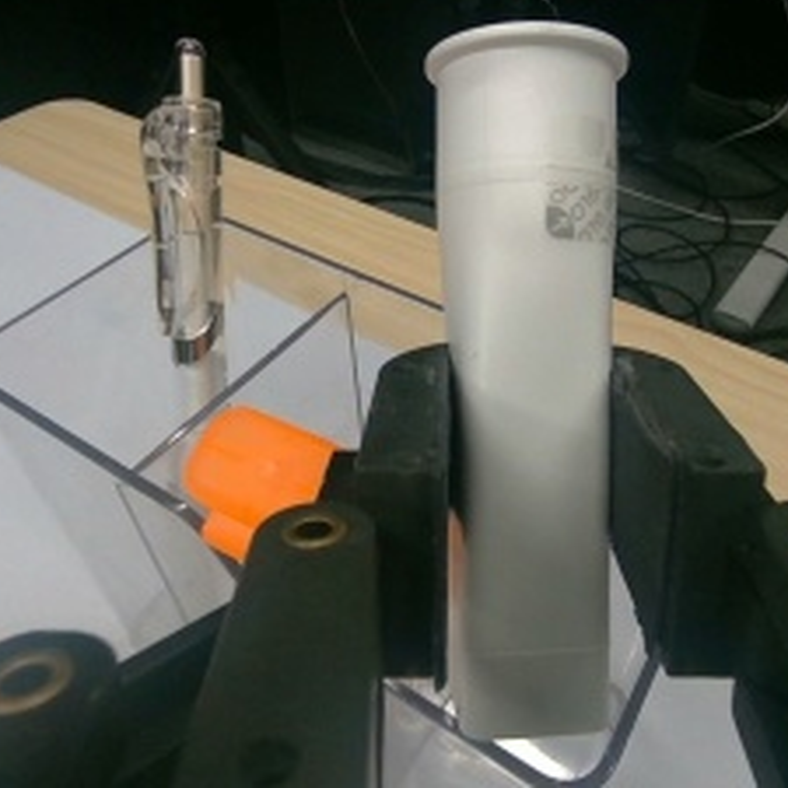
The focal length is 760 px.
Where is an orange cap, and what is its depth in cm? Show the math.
Position in the image: (253, 474)
Edge pixels: (216, 548), (282, 416)
Apparent span = sqrt((282 - 216)^2 + (548 - 416)^2) = 148 px
Actual span: about 2.1 cm
Depth = focal length * actual span / apparent span = 760 * 2.1 / 148 = 10.8 cm
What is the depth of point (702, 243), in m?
1.43
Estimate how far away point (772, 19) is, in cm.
158.4
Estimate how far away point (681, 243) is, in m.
1.42
